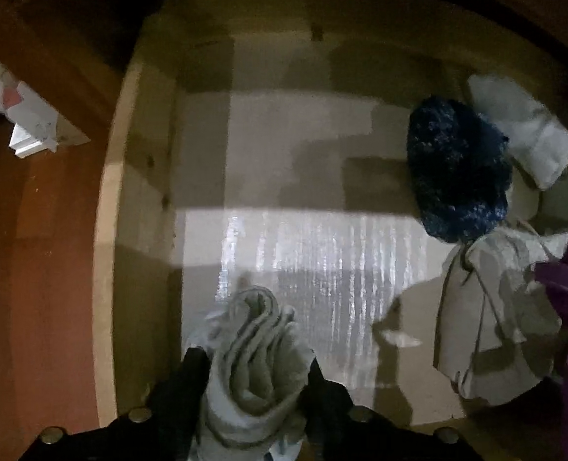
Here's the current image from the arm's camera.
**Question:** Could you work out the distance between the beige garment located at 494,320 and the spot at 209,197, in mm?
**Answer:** 183

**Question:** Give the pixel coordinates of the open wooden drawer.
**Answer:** 110,241

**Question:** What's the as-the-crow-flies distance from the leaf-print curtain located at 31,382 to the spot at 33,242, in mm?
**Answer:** Can't see any leaf-print curtain

